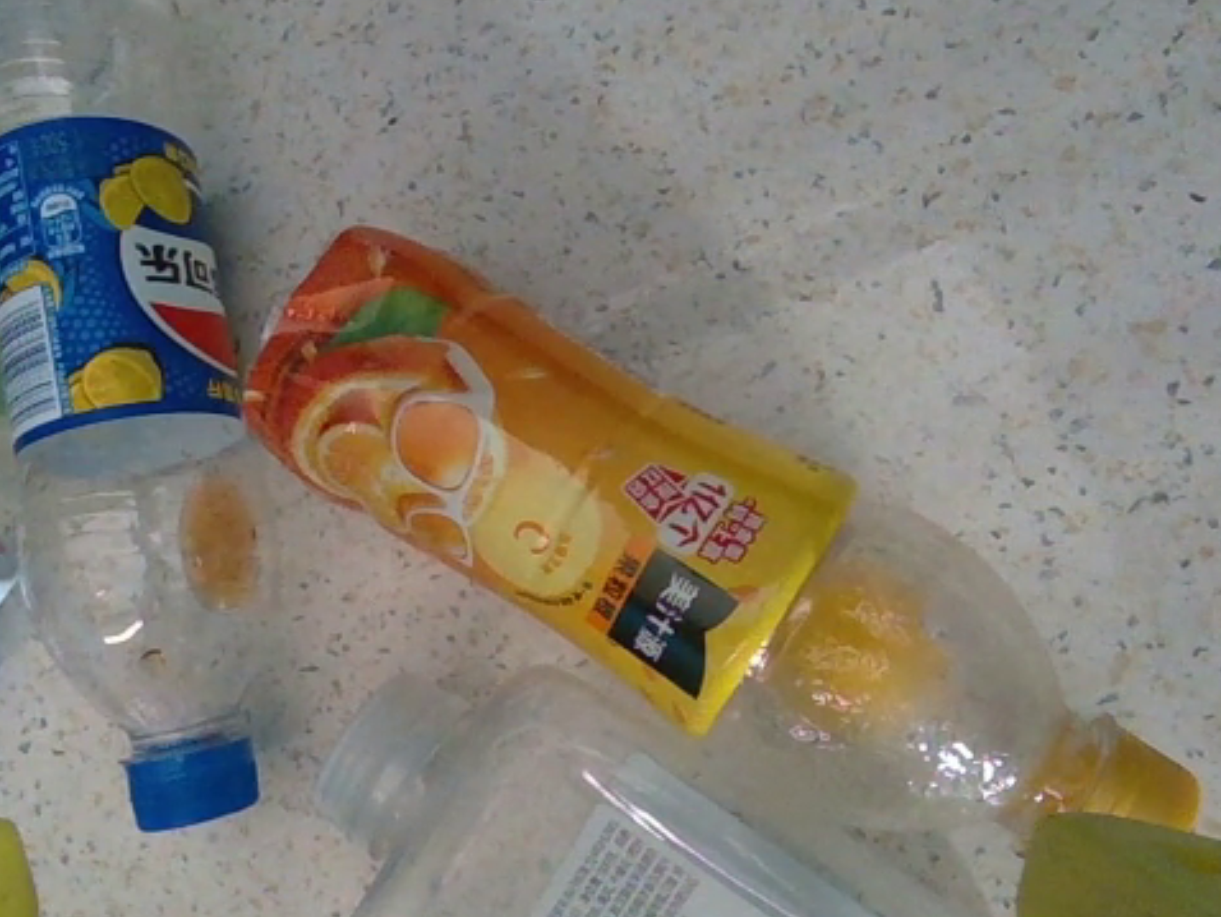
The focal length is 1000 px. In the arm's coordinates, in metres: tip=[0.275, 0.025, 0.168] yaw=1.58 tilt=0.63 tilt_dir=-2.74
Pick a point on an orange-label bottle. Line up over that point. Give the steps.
Orange-label bottle: pixel (637, 522)
Where the gripper would land: (671, 731)
Error right in the picture: about -0.004 m
Error up in the picture: about 0.041 m
Picture right, in the arm's axes = (cos(yaw), sin(yaw)) = (cos(1.58), sin(1.58)) = (-0.009, 1.000)
Picture up, in the arm's axes = (-sin(yaw), cos(yaw)) = (-1.000, -0.009)
Move = error right * picture right + error up * picture up = -0.004 * (-0.009, 1.000) + 0.041 * (-1.000, -0.009) = (-0.041, -0.004) m
New position = tip + move = (0.275, 0.025) + (-0.041, -0.004) = (0.234, 0.021) m
Length of the move = sqrt((-0.041)^2 + (-0.004)^2) = 0.041 m
Lined up already (within 0.02 m)? 0.041 >= 0.02, so no
